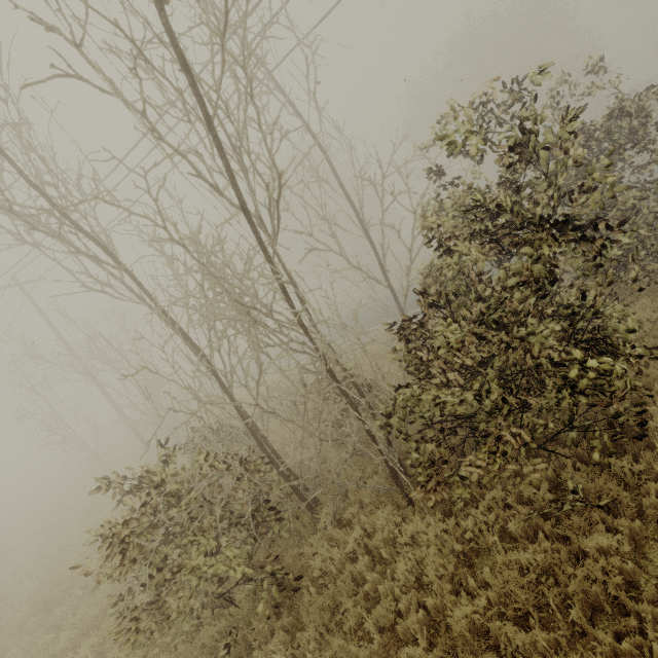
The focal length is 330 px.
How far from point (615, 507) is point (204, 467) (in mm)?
6221

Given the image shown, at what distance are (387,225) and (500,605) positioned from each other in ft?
27.3

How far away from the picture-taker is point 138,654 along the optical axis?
21.7 feet

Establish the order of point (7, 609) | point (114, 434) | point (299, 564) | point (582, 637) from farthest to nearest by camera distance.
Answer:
point (114, 434), point (7, 609), point (299, 564), point (582, 637)

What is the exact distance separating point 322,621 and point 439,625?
1738 mm

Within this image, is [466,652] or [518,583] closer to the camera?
[466,652]

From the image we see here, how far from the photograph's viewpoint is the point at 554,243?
299cm

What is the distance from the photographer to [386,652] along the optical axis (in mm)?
4645

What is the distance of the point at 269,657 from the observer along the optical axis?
5.30 metres

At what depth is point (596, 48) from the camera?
29.2 m

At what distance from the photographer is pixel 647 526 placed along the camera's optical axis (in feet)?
14.3

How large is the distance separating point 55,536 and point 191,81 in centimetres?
1941

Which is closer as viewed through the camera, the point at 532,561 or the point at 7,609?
the point at 532,561

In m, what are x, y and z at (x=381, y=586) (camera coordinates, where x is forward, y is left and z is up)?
(5.20, -0.84, -4.07)

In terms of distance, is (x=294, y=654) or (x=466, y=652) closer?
(x=466, y=652)

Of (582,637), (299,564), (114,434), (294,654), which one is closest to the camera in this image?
(582,637)

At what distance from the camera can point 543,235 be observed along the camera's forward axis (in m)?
2.97

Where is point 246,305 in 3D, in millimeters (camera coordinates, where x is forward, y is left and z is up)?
(4637, 1166, 326)

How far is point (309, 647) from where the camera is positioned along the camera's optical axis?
4.78 meters

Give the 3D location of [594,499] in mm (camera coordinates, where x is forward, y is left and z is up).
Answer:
(4652, -3758, -2406)

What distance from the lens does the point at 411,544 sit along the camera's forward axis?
17.9ft
